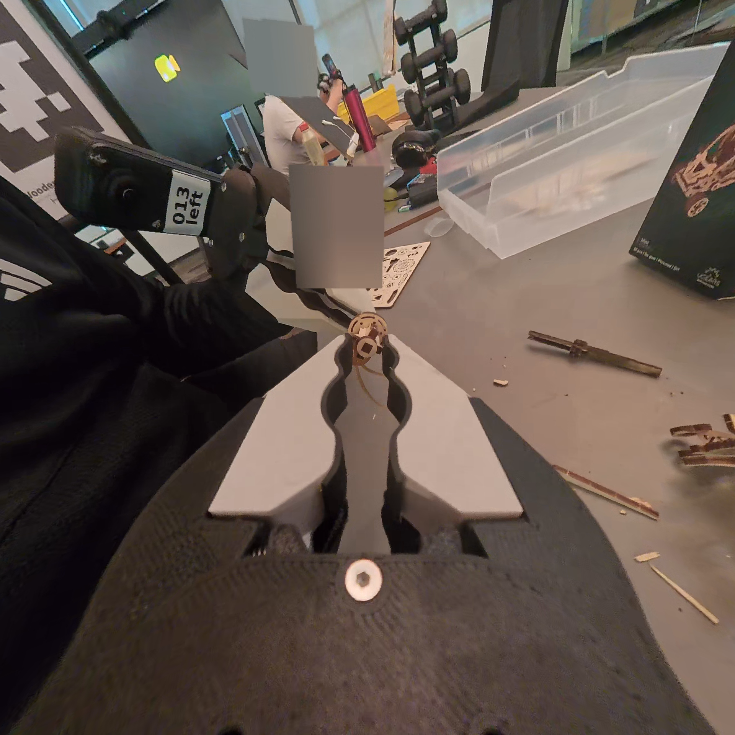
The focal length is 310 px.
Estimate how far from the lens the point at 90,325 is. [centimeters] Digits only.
23.6

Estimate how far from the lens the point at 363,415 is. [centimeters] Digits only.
30.3

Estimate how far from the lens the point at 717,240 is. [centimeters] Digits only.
22.8

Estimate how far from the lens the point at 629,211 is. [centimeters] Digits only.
36.0

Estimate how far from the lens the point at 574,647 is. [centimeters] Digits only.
4.3

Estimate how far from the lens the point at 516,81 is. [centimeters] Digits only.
87.8

